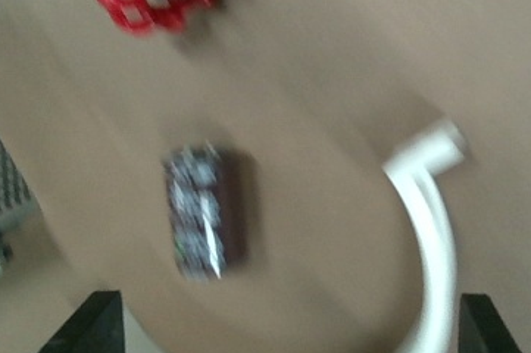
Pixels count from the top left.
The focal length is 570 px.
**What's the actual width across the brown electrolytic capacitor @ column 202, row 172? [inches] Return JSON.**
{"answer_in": 1.2}

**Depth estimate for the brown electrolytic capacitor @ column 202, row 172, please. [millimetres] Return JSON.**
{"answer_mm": 219}

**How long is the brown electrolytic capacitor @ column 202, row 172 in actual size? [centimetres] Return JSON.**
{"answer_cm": 5.2}

